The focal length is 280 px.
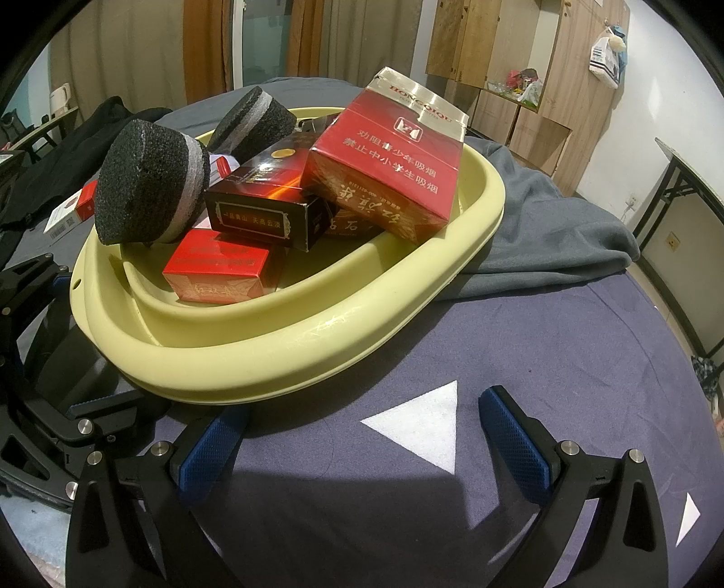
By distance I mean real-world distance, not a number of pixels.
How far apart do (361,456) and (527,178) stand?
0.25 meters

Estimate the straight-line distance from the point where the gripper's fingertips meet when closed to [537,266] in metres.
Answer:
0.12

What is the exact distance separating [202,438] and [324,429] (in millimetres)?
46

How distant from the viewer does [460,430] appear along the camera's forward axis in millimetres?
97

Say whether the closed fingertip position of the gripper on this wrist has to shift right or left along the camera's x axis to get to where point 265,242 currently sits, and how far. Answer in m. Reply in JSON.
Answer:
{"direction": "left", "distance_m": 0.038}

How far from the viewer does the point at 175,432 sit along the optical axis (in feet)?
0.29

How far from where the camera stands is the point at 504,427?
0.08 metres

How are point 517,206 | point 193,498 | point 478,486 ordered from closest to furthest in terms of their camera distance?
1. point 193,498
2. point 478,486
3. point 517,206

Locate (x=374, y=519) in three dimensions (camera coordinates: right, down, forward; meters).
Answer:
(0.004, 0.072, 0.077)

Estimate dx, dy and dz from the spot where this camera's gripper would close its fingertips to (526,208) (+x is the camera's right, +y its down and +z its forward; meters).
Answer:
(0.119, -0.112, 0.039)

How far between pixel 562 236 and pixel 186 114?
2.003 ft

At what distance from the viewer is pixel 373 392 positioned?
10.7 cm

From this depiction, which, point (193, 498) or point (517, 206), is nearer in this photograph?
point (193, 498)

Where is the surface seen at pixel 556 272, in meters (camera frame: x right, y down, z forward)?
(0.124, -0.025, 0.145)

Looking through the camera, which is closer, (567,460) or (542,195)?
(567,460)

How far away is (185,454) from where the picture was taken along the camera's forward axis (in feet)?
0.19

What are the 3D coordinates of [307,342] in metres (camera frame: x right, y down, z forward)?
(-0.013, 0.008, 0.066)

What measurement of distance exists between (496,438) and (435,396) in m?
0.03

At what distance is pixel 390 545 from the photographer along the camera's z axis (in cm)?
7.0

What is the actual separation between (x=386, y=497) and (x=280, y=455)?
0.04 metres

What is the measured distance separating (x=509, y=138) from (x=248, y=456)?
76.59 inches

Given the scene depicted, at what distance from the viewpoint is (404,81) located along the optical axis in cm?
9.8

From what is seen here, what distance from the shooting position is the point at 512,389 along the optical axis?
0.10m

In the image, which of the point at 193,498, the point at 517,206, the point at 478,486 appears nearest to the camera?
the point at 193,498

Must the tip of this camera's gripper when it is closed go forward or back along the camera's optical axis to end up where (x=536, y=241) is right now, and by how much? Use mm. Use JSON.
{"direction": "forward", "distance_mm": 37}

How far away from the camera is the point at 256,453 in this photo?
0.294 feet
